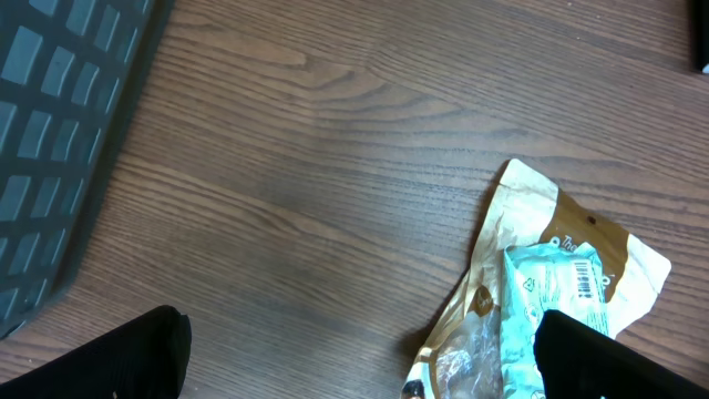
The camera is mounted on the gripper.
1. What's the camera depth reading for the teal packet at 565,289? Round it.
9 inches
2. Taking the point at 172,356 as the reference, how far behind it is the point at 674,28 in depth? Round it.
8 inches
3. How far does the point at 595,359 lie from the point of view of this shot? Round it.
3 inches
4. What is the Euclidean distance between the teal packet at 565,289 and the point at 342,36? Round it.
10 inches
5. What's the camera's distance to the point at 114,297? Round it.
12 inches
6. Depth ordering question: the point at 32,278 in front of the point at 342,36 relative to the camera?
Yes
